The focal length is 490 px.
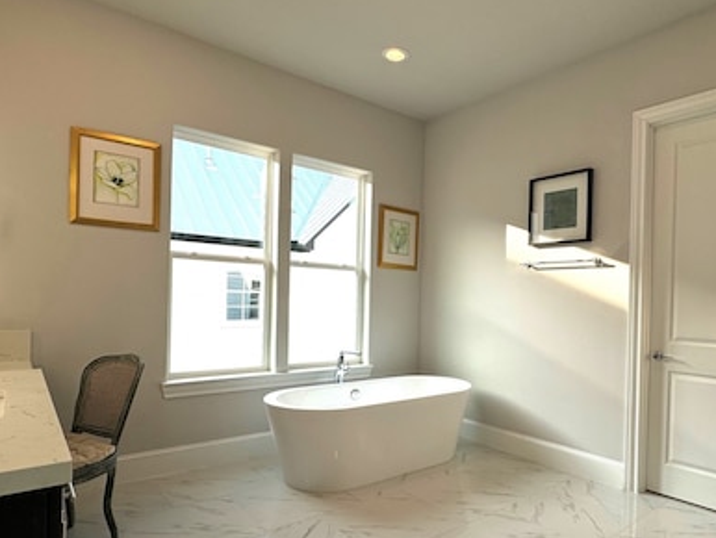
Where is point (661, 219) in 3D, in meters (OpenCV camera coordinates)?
(1.82, -0.30, 2.73)

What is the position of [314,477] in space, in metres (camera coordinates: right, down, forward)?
(-0.24, 1.22, 2.84)

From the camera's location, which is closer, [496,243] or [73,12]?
[73,12]

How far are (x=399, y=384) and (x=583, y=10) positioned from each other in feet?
9.17

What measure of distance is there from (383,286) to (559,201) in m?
1.61

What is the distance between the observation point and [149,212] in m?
3.23

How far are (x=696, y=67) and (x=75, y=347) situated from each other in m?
3.79

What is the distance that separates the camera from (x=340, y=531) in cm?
237

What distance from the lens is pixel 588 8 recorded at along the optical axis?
2.64 m

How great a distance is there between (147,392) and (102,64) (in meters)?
1.92

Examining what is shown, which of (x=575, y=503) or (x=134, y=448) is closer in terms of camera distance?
(x=575, y=503)

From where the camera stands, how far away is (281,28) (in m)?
3.16

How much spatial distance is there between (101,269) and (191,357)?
761 mm

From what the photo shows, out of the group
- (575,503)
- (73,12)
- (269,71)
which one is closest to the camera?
(575,503)

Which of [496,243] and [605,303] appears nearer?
[605,303]

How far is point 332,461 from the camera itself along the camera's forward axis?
9.26 feet

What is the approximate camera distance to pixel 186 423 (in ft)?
10.7

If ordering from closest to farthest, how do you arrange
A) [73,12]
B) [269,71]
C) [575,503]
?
[575,503] → [73,12] → [269,71]

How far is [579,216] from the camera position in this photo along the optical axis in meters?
3.08

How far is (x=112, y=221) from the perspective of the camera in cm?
312

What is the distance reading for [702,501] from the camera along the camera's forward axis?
2429 mm

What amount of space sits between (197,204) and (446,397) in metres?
2.10

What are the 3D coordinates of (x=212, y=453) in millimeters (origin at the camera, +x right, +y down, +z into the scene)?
(-926, 1222, 3304)
